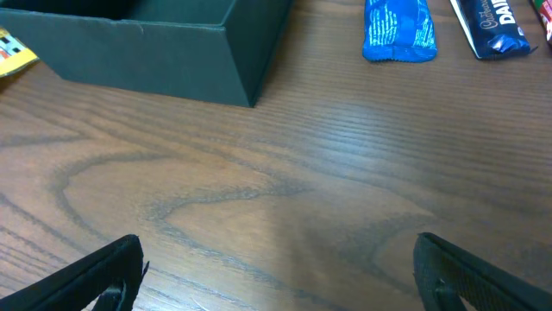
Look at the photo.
The end effector points straight at the yellow packet near (18, 56) after shifting 273 millimeters to the left and 43 millimeters up.
The photo places the yellow packet near (18, 56) at a depth of 296 millimeters.
